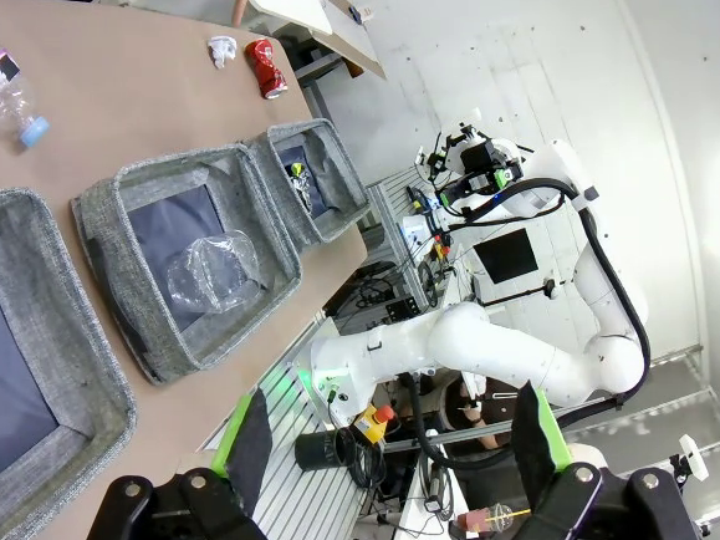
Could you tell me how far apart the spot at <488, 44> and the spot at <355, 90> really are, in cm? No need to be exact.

The real-world distance between the spot at <488, 44> and the spot at <355, 90> is approximately 110 cm.

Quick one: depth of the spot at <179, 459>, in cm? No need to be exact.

The spot at <179, 459> lies at roughly 45 cm from the camera.

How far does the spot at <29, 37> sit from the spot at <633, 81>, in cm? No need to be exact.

The spot at <29, 37> lies at a distance from the spot at <633, 81> of about 358 cm.

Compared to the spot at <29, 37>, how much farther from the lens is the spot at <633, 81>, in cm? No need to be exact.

Subtracting the depth of the spot at <29, 37> from that of the spot at <633, 81> gives 236 cm.

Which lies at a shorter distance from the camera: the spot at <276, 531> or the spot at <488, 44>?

Comparing the spot at <276, 531> and the spot at <488, 44>, the smaller distance from the camera belongs to the spot at <276, 531>.

